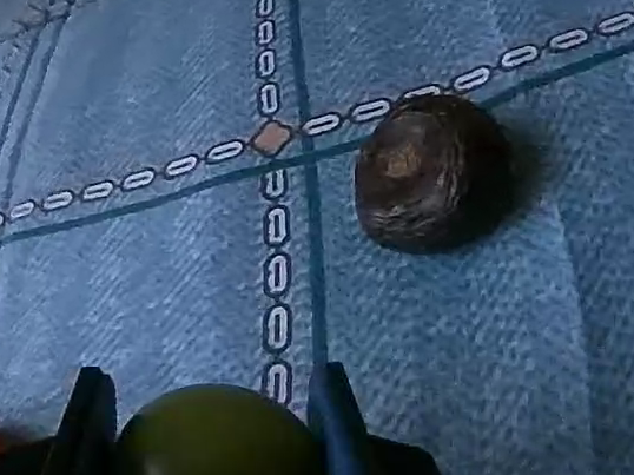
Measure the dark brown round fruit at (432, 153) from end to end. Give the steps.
True span ~ 3.7 cm
Opposite edges: (432, 96), (432, 249)
Span in the image = 249 - 96 = 153 px
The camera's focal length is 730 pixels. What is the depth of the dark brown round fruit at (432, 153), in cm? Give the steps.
Distance = focal length * true span / span in the image = 730 * 3.7 / 153 = 17.7 cm
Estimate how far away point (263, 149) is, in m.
0.222
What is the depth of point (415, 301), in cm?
17.0
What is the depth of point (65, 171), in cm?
25.9
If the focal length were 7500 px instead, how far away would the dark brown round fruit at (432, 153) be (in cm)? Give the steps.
Distance = focal length * true span / span in the image = 7500 * 3.7 / 153 = 181.4 cm
